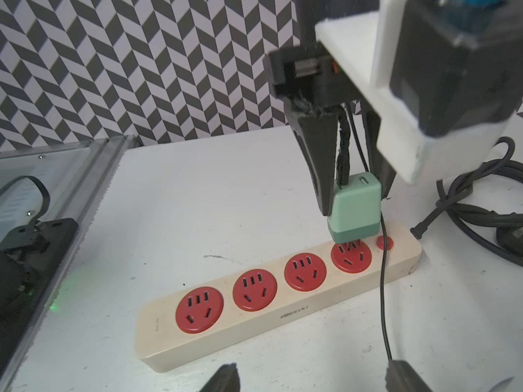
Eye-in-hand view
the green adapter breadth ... 4 centimetres
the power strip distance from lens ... 20 centimetres
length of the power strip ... 22 centimetres
